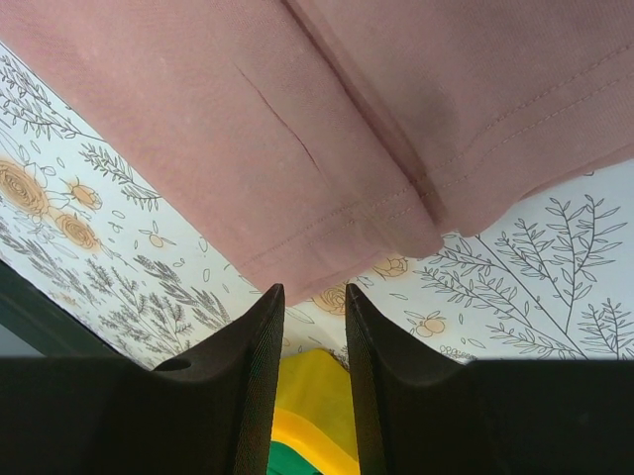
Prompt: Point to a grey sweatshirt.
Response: There isn't a grey sweatshirt in this view.

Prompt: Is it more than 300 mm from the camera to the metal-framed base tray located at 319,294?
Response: I can't spot any metal-framed base tray.

